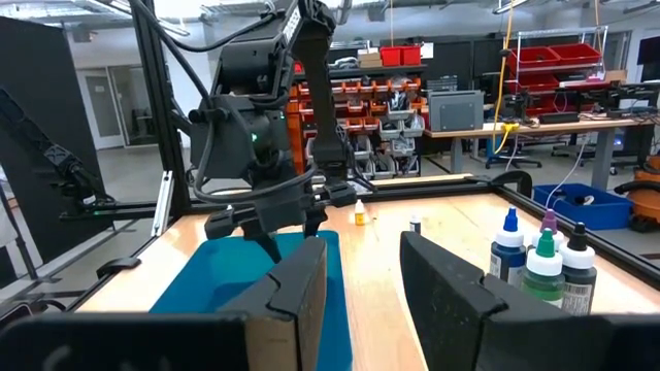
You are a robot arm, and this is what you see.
**Question:** Identify whether the white cap at column 579, row 259 is left or right of the gripper in the image. Answer in a sentence.
**Answer:** The side of the gripper that the white cap at column 579, row 259 is on is the right.

**Question:** how do i move the hand so it points straight at the bottle at column 541, row 276, left/right and up/down
Answer in a sentence.
**Answer:** To center the bottle at column 541, row 276 on the tool axis, the gripper moves 17.6cm right and 12.2cm down.

**Question:** Please estimate how far the white cap at column 579, row 259 lies ahead of the gripper tips along its pointing axis. Answer in a sentence.
**Answer:** Moving straight along its axis, the tool tip reaches the level of the white cap at column 579, row 259 after 16.5cm.

